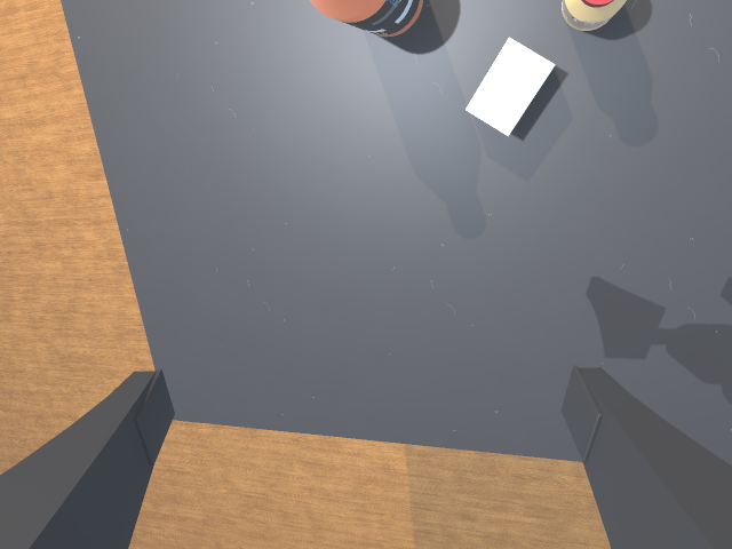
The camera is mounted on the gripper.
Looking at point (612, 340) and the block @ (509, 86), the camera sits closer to the block @ (509, 86).
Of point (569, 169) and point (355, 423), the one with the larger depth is point (355, 423).
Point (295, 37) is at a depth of 0.50 m.
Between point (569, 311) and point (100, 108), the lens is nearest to point (569, 311).
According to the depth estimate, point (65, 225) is 1.86 m from the camera.
